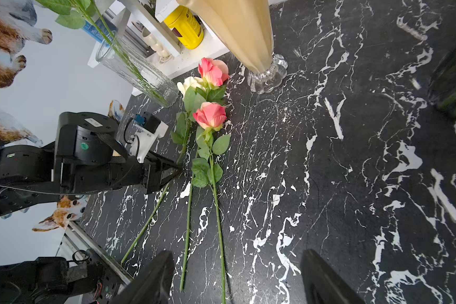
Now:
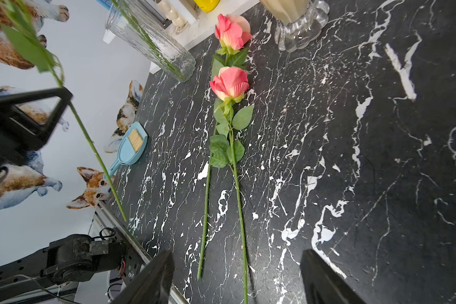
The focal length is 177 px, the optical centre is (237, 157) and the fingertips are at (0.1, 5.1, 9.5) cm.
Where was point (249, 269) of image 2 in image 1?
[227, 276]
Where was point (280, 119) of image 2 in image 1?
[252, 147]
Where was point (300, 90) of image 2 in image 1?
[267, 125]
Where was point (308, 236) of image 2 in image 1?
[273, 243]
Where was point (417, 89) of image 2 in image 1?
[343, 132]
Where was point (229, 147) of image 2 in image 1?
[209, 170]
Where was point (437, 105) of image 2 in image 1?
[355, 144]
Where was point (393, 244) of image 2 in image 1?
[331, 244]
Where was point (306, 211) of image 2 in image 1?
[272, 222]
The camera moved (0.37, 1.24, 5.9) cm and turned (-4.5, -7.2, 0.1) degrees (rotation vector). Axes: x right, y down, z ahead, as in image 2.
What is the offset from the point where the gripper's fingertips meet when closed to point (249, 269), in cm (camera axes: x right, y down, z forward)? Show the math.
Same point in image 1: (227, 276)
Lens distortion: small, but non-square pixels can throw off triangulation
Estimated depth ≈ 26.8 cm
Right of the camera ≈ 1.8 cm
Down from the camera ≈ 15.9 cm
From the fingertips = (right, down, depth) − fingertips = (1.8, 15.9, 26.8) − (0.1, 5.1, 9.5) = (1.7, 10.8, 17.3) cm
Between the fingers? no
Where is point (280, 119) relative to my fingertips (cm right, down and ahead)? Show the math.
Same point in image 1: (252, 147)
Lens distortion: small, but non-square pixels can throw off triangulation
Estimated depth ≈ 29.8 cm
Right of the camera ≈ 7.2 cm
Down from the camera ≈ -6.0 cm
From the fingertips = (right, down, depth) − fingertips = (7.2, -6.0, 29.8) − (0.1, 5.1, 9.5) = (7.1, -11.1, 20.3) cm
Between the fingers? no
